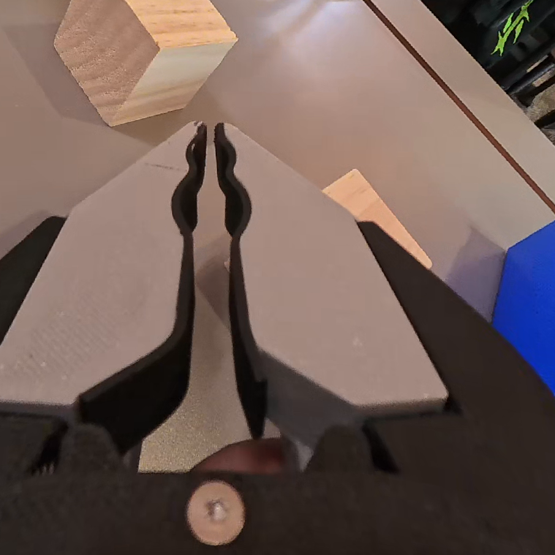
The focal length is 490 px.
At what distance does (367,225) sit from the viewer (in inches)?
3.85

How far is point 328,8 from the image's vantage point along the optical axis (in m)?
0.410

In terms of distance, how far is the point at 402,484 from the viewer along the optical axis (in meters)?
0.060

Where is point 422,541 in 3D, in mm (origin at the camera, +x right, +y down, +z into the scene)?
(13, 24, 57)

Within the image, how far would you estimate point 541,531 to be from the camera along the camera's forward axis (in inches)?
2.48

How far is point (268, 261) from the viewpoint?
0.289ft

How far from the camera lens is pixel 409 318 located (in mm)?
82

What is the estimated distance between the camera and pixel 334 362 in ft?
0.246

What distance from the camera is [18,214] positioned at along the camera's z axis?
6.32 inches

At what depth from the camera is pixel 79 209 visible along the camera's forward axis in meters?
0.092
